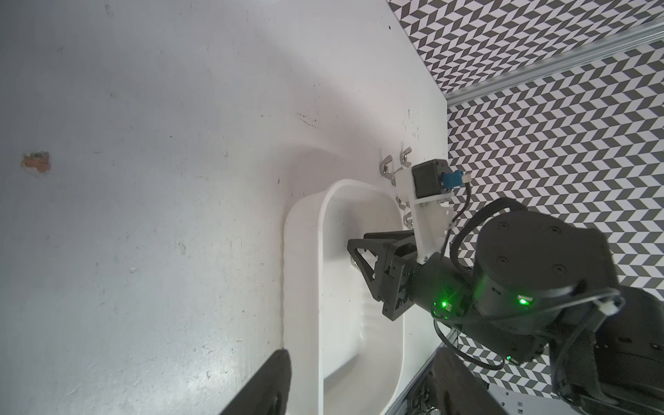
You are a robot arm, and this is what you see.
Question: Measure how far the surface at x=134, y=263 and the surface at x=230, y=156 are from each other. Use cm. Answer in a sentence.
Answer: The Euclidean distance from the surface at x=134, y=263 to the surface at x=230, y=156 measures 10.2 cm.

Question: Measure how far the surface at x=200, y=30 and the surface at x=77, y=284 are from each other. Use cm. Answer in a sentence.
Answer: The Euclidean distance from the surface at x=200, y=30 to the surface at x=77, y=284 measures 19.1 cm.

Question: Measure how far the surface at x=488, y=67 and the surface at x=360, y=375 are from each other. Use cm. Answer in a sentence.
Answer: The Euclidean distance from the surface at x=488, y=67 to the surface at x=360, y=375 measures 77.2 cm.

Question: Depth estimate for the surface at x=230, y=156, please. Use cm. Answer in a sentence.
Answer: The depth of the surface at x=230, y=156 is 20.5 cm.

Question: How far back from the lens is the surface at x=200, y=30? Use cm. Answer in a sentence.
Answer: From the lens, the surface at x=200, y=30 is about 18.9 cm away.

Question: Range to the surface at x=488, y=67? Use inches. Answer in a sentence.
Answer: The surface at x=488, y=67 has a depth from the camera of 25.4 in.

